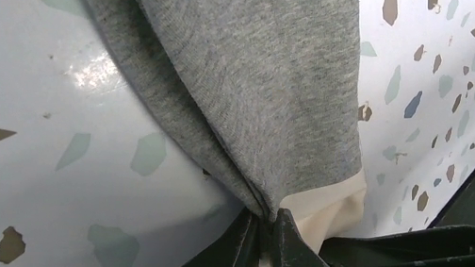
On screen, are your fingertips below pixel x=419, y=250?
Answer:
No.
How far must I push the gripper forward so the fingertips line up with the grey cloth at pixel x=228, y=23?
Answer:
0.022 m.
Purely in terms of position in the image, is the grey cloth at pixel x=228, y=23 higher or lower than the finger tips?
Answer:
Higher.
